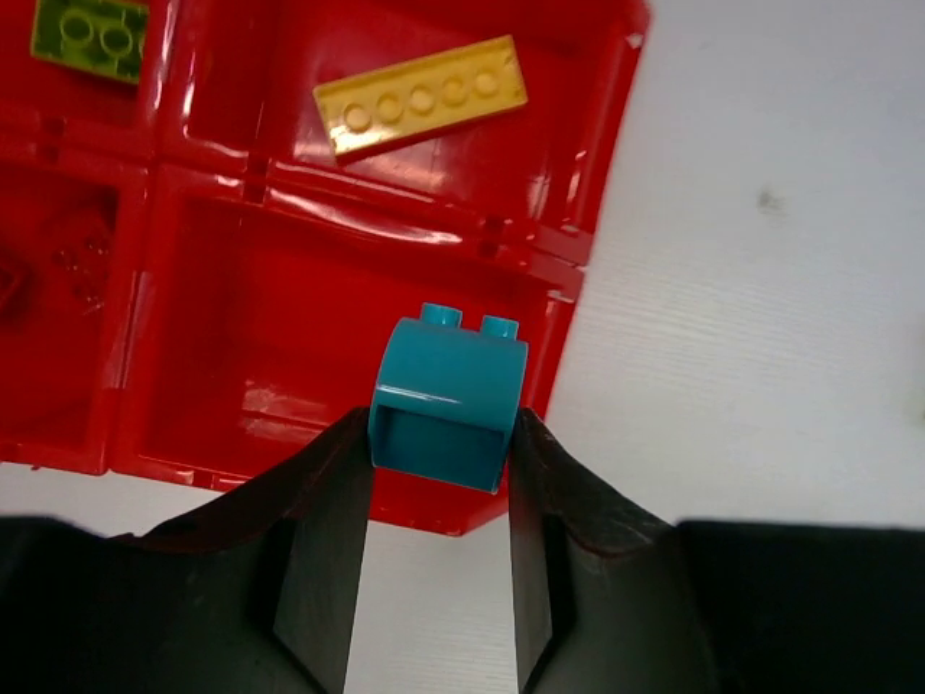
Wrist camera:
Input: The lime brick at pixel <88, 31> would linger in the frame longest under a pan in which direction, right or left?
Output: left
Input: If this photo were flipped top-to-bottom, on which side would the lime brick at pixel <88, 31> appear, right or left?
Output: left
